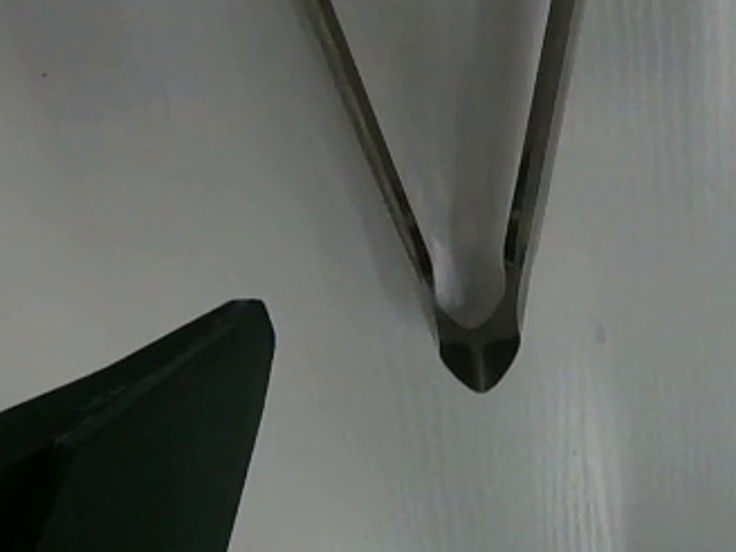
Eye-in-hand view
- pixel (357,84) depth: 0.19 m
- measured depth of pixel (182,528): 0.12 m
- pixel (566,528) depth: 0.26 m
